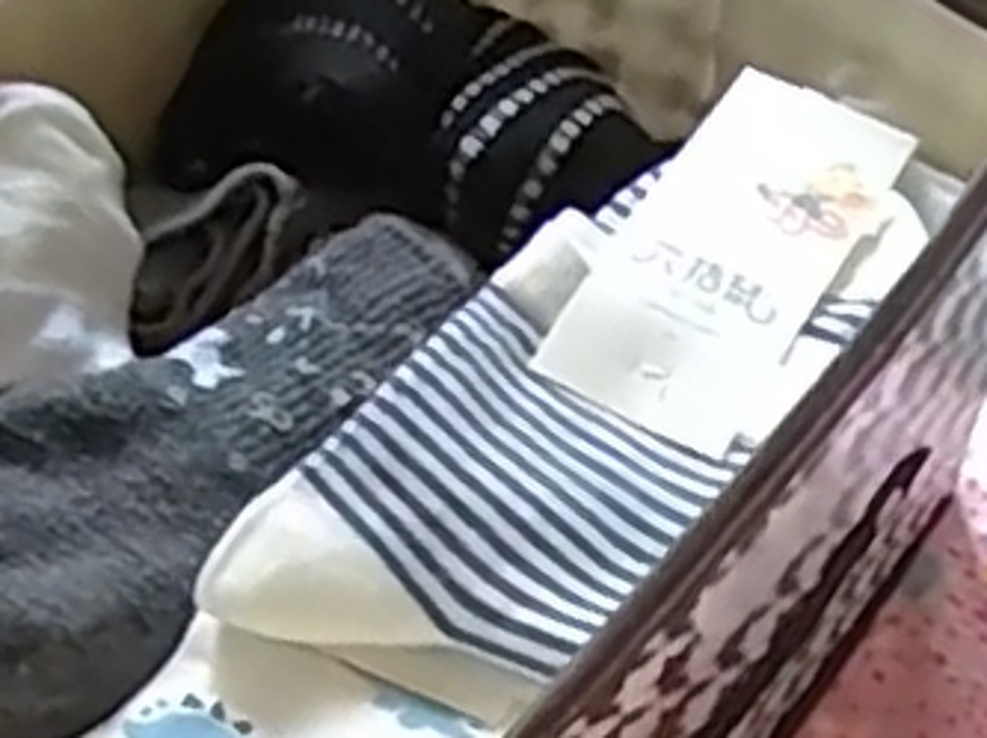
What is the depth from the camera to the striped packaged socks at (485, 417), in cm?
32.7
